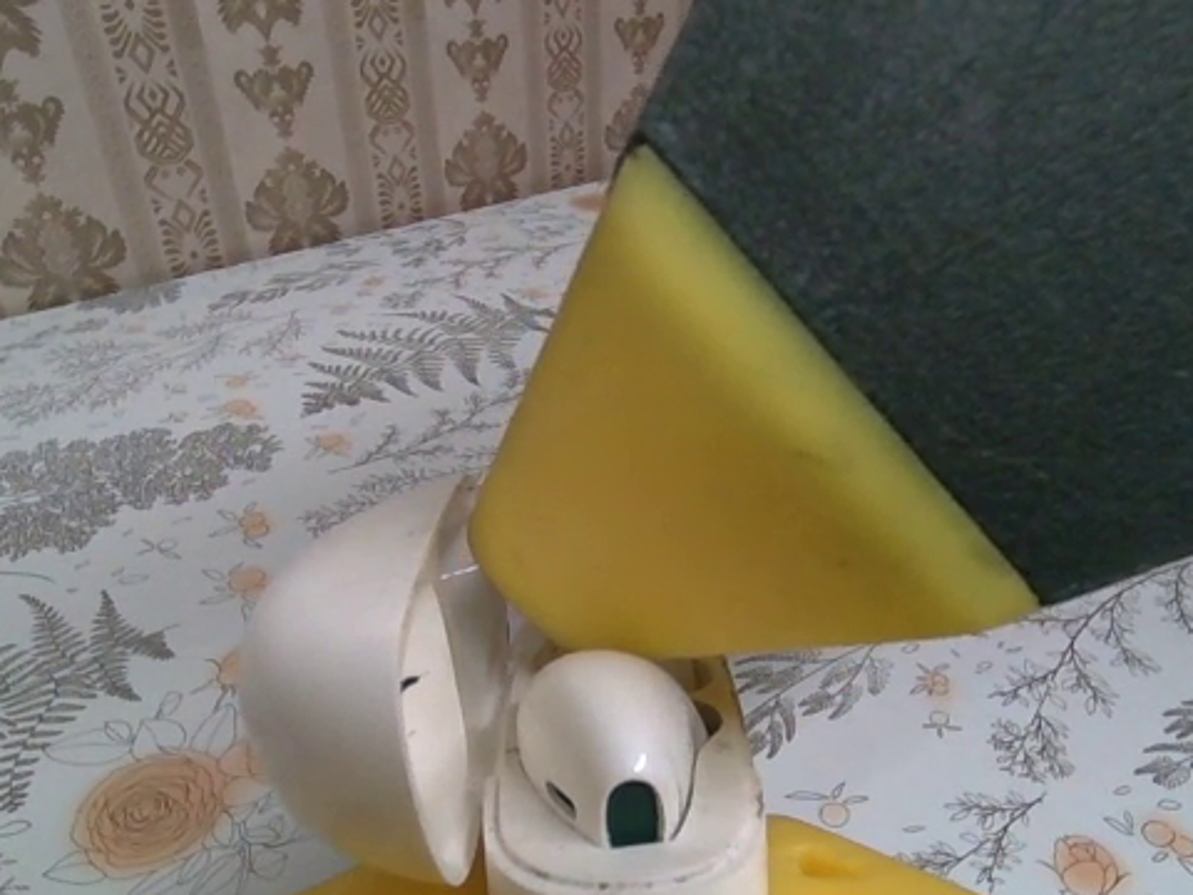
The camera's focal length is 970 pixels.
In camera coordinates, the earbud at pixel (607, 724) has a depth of 2.6 inches.
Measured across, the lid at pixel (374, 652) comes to 0.8 inches.
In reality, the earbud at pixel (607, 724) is 0.5 inches wide.
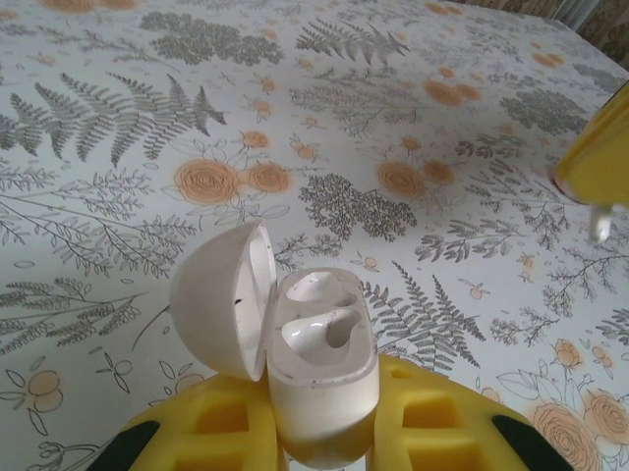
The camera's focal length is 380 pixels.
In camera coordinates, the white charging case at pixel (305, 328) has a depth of 3.0 inches.
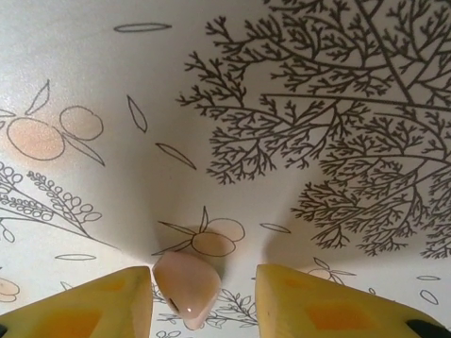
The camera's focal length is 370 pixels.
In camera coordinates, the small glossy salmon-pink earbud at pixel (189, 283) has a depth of 3.6 inches.
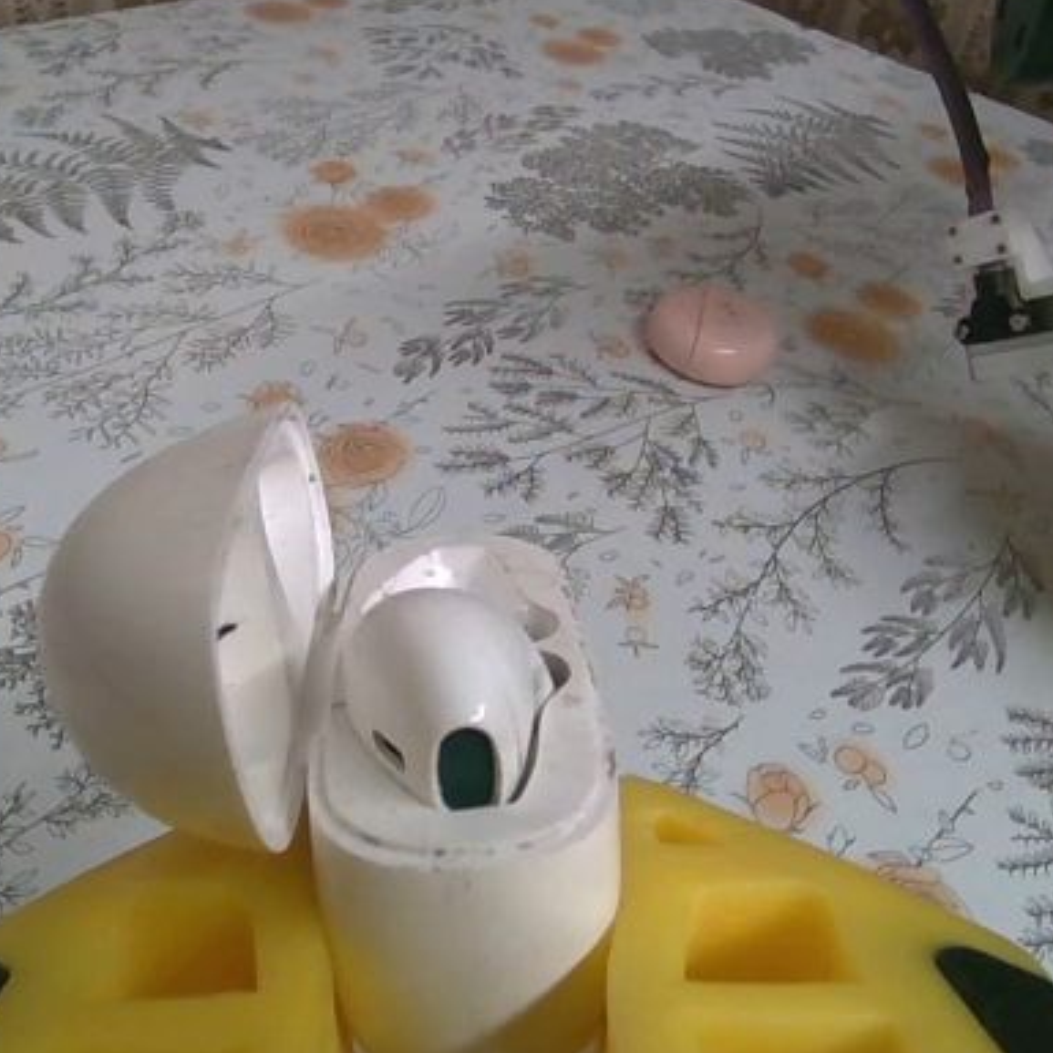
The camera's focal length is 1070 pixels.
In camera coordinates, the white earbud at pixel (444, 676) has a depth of 2.6 inches.
